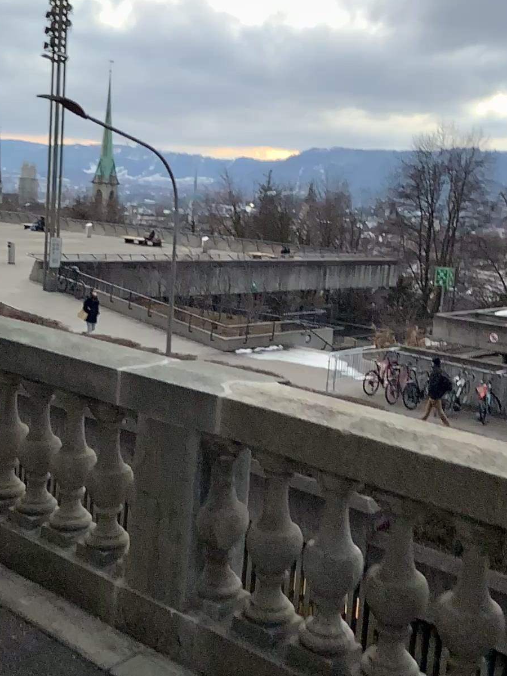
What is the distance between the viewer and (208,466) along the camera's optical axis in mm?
3370

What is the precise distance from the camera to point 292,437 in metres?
3.01

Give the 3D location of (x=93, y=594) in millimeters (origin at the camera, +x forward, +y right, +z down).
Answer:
(3754, -659, 1058)

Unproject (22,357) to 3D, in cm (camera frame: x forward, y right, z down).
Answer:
(409, -105, 9)

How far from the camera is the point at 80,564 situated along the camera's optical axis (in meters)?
3.82

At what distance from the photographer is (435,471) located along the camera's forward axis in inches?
104

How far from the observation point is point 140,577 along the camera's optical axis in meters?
3.55

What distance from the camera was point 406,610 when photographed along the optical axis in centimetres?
284

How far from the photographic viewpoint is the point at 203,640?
10.9 ft

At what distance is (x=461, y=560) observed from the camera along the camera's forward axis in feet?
8.90

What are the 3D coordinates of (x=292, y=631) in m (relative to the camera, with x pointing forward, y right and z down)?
(3.14, 0.13, 1.01)

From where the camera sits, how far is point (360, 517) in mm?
2930
